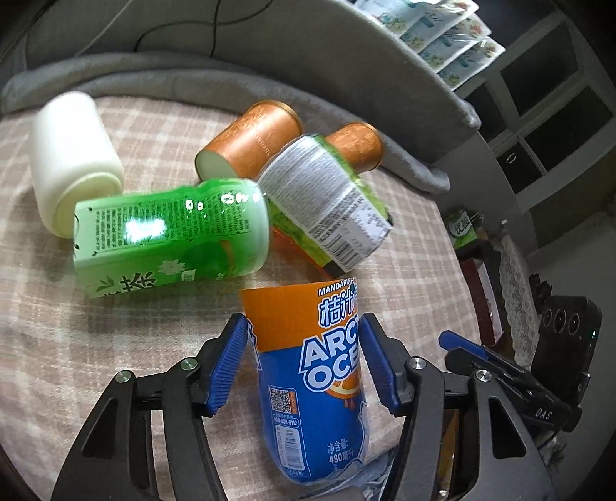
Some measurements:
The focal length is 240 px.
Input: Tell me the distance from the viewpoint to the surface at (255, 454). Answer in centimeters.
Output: About 12.1cm.
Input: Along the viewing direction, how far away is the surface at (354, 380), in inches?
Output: About 4.0in.
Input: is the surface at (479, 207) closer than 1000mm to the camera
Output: Yes.
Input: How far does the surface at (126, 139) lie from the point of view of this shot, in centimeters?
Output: About 16.4cm.
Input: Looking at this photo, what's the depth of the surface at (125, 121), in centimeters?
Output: About 16.8cm.
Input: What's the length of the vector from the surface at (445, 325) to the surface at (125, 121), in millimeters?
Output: About 485mm.
